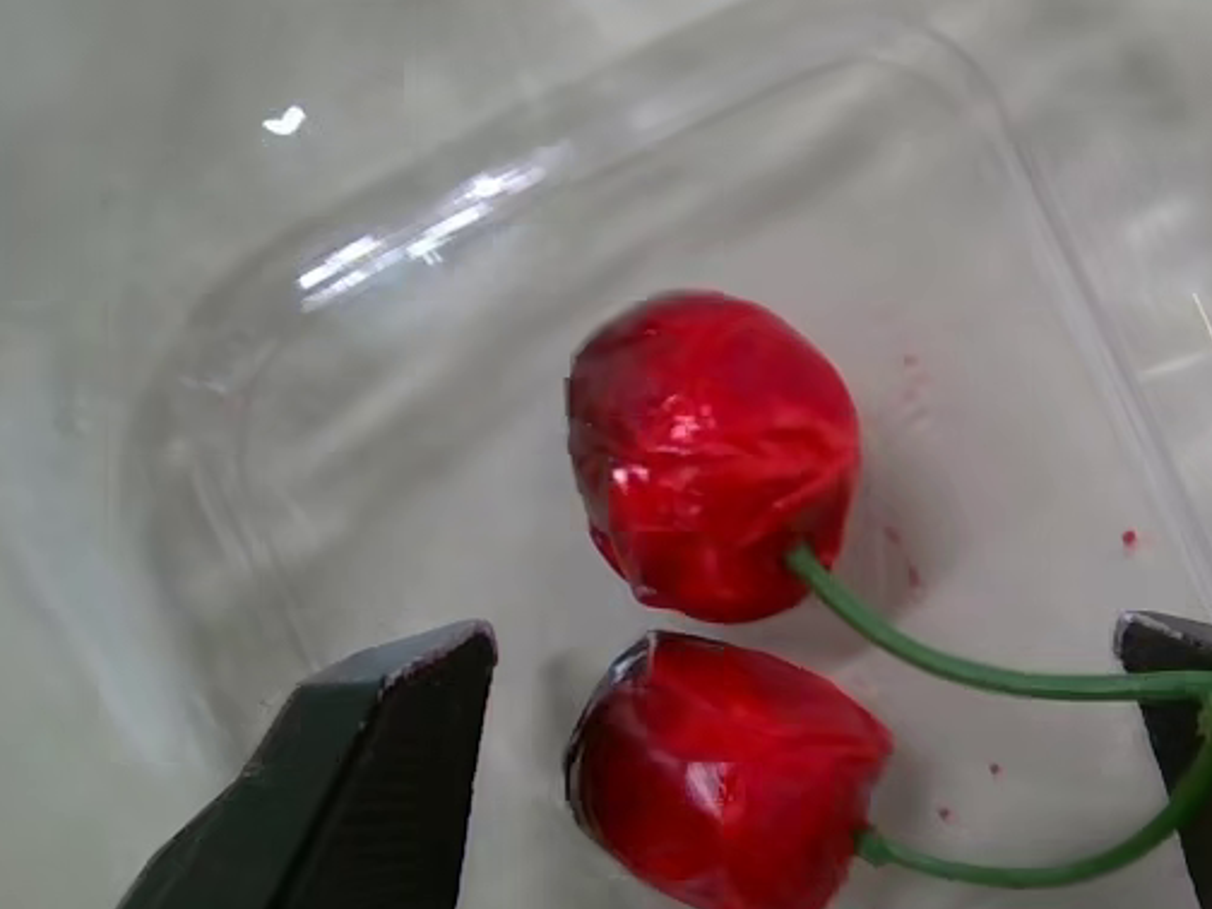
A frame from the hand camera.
How much is the width of the red cherry @ (720, 768)?
1.2 inches

Where along the depth axis is the red cherry @ (720, 768), counting from the camera?
3.5 inches

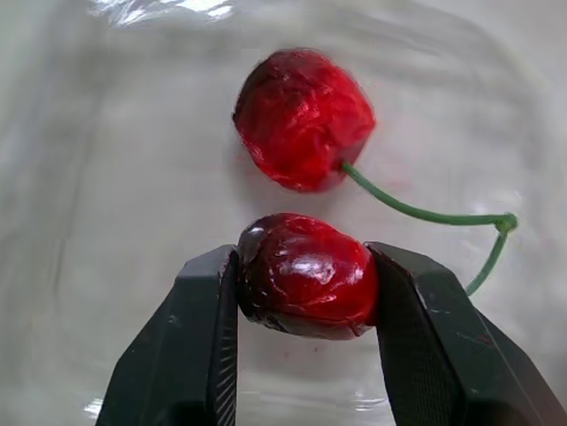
Where along the depth axis is the red cherry @ (303, 116), counting from the camera?
4.0 inches

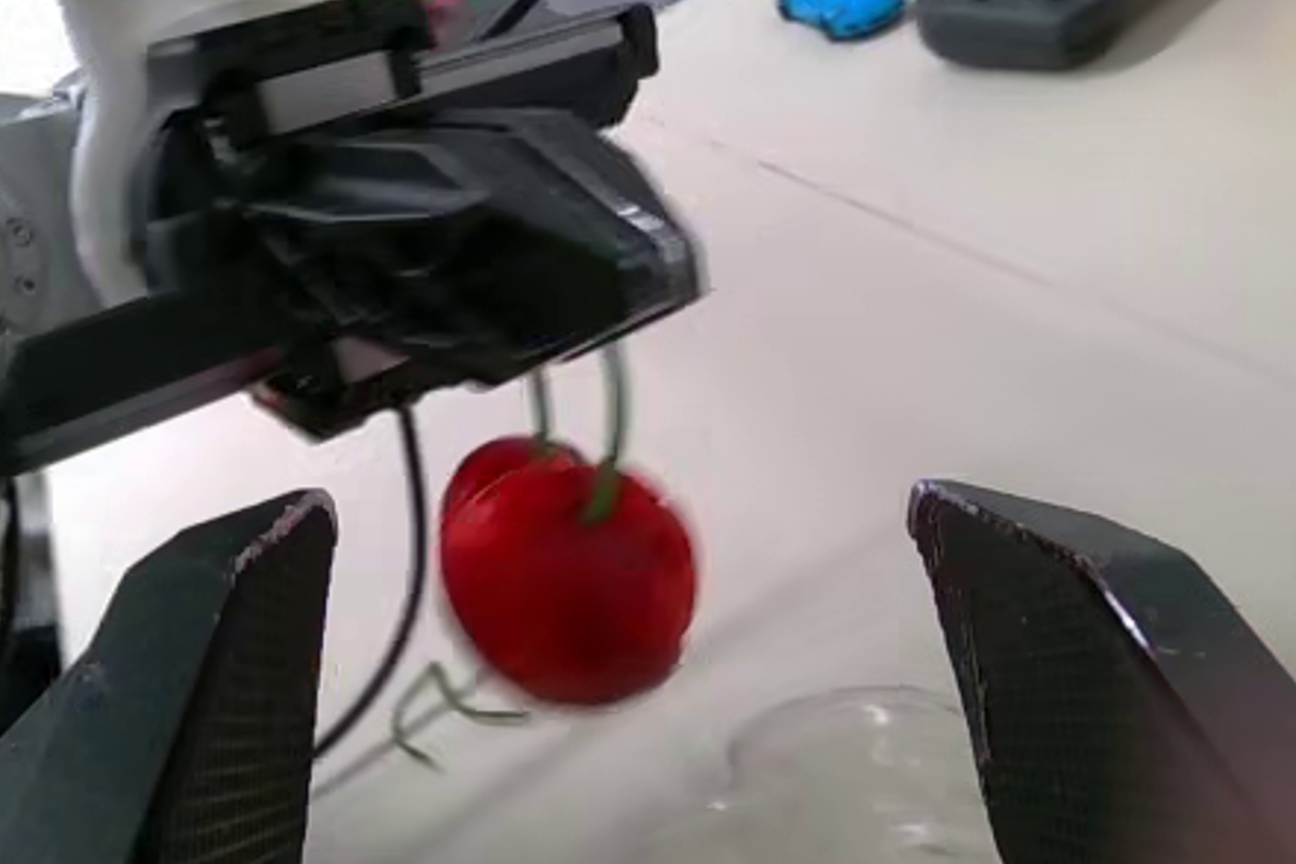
Where along the depth axis is the red cherry @ (571, 603), counting from the camera?
5.7 inches

